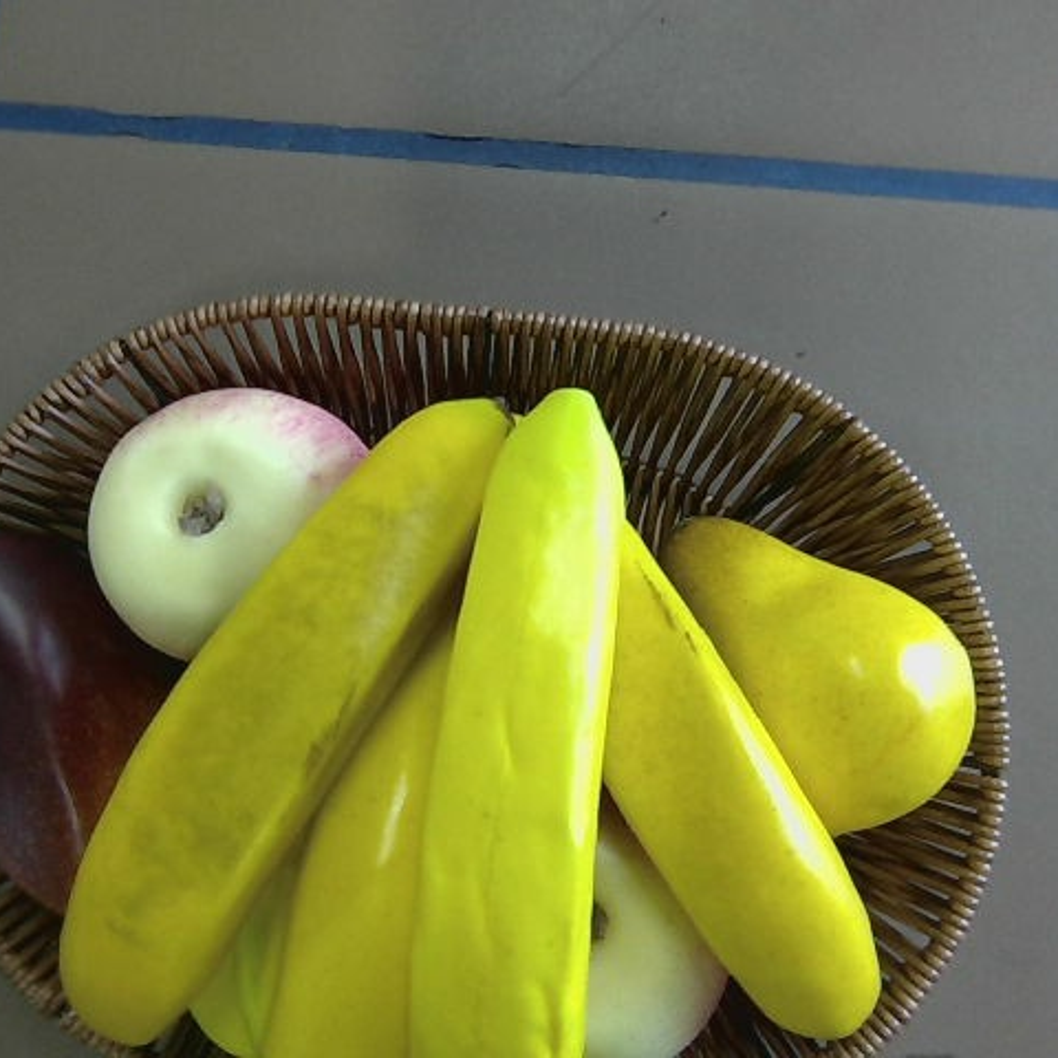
the banana at <254, 732> major axis length	0.170 metres
the basket at <719, 430> camera range	0.306 metres
sensor-to-yellow pear at <851, 673> distance	0.244 metres
the banana at <254, 732> camera depth	0.226 metres
